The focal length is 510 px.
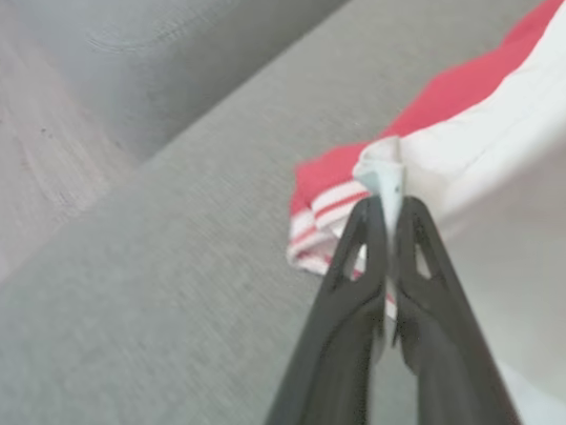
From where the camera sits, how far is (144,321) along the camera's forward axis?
0.761ft

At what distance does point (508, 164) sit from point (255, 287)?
0.117 metres

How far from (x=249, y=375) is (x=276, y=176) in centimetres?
9.3

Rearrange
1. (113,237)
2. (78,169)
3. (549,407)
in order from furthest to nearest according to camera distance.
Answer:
1. (78,169)
2. (113,237)
3. (549,407)

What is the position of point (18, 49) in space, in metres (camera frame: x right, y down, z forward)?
(-0.614, -0.384, 1.310)

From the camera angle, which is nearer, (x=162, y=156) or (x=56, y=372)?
(x=56, y=372)

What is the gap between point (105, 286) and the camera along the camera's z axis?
255 millimetres

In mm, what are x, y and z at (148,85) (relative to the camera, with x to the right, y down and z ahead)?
(-117, -113, 482)

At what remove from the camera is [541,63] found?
148mm

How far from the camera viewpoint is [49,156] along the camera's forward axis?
100.6 centimetres

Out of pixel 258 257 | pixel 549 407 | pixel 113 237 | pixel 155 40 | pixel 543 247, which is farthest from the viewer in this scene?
pixel 155 40

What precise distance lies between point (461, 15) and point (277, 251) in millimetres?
162

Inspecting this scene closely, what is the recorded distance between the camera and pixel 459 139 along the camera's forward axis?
14.0 centimetres

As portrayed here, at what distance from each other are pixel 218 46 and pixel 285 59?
185 millimetres

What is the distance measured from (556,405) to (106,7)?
50.2cm

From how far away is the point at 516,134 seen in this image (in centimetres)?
13.8

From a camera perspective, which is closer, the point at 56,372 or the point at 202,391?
the point at 202,391

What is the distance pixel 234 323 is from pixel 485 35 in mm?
182

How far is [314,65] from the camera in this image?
0.942 ft

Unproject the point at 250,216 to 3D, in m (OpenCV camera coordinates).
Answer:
(-0.014, 0.001, 0.241)

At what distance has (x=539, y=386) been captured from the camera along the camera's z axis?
143 millimetres

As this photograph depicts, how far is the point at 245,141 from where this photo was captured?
10.80 inches

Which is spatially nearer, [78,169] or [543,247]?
[543,247]
